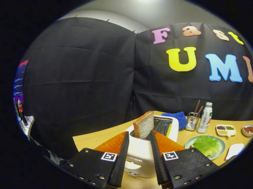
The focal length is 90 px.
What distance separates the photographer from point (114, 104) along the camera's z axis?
971 millimetres

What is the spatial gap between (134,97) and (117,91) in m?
0.28

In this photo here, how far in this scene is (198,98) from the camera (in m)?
0.55

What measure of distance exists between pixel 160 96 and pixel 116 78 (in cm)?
53.2

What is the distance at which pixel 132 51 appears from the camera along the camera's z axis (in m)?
1.06

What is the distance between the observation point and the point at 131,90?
1113 millimetres

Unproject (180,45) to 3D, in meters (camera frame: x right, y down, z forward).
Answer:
(0.523, -0.610, 0.626)

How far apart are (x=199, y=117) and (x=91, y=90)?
41.01 inches

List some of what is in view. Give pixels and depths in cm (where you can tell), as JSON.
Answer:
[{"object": "small bowl", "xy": [248, 129]}, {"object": "bottle", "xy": [204, 118], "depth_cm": 28.9}, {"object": "divided dish", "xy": [225, 129]}, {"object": "leafy greens", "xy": [206, 144]}, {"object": "blue cloth", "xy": [178, 117]}, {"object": "white tray", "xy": [234, 150]}]

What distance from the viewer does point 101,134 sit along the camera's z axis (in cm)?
41.7

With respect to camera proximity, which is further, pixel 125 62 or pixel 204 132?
pixel 125 62

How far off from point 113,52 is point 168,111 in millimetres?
976

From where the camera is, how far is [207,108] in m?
0.28

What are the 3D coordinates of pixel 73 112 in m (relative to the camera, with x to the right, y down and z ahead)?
(-0.504, 0.187, 0.683)

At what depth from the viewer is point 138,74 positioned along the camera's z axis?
106.6 cm

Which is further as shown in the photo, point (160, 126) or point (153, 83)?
point (153, 83)

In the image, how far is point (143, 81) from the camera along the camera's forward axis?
40.30 inches
